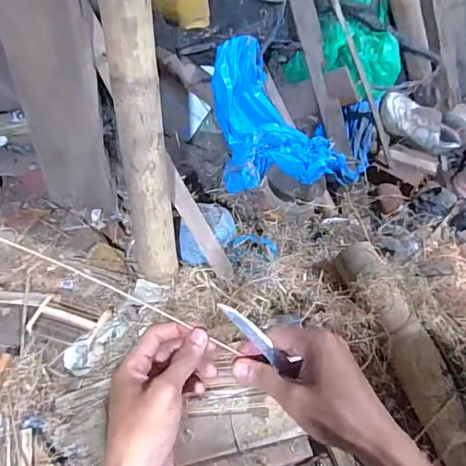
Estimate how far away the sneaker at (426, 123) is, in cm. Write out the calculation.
Opposite edges: (380, 105), (462, 145)
Physical size across the line of sight ≈ 24.2 cm
Apparent size = √((462 − 380)² + (145 − 105)²) = 91 px
Focal length ≈ 450 px
Depth = focal length × physical size / apparent size = 450 × 24.2 / 91 = 119.7 cm
